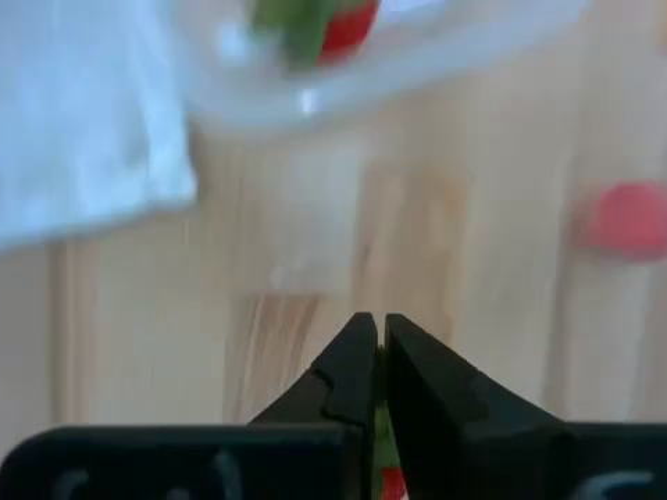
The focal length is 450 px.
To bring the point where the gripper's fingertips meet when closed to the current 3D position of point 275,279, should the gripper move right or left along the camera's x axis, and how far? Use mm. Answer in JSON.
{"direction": "left", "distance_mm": 32}

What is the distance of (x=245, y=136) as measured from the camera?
6.16 inches

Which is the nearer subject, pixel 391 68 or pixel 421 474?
pixel 421 474

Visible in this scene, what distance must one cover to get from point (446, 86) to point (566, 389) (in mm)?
139

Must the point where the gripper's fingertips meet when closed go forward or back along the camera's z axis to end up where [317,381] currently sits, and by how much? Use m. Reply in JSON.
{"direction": "back", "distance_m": 0.039}

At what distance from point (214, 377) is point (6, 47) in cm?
12.6

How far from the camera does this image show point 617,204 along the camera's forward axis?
174 millimetres

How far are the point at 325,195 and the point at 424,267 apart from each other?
0.157ft

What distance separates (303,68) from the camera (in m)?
0.157

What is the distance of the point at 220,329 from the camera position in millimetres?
163

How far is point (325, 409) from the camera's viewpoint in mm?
61

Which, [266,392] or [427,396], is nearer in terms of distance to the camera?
[427,396]

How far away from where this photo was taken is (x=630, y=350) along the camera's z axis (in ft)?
0.651

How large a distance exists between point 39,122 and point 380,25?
0.387ft

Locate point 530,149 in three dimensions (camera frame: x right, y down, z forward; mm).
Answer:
(78, -40, 177)

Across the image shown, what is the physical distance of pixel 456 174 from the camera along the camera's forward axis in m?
0.173

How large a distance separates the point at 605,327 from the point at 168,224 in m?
0.185

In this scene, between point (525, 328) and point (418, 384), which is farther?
point (525, 328)

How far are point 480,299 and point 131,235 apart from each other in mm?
134

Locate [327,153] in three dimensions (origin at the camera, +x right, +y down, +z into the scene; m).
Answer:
(-0.002, -0.035, 0.163)

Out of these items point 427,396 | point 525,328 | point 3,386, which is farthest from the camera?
point 525,328

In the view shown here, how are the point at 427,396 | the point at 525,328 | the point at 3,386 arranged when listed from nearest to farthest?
the point at 427,396
the point at 3,386
the point at 525,328

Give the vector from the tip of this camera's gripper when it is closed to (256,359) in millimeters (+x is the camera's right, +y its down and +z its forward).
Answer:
(-40, 20, 58)

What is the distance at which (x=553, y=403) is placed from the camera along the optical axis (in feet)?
0.637

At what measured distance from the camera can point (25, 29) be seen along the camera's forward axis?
13.9 cm

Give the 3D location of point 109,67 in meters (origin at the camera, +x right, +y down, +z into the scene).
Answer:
(-0.072, -0.059, 0.144)

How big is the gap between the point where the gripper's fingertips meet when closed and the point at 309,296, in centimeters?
6.2
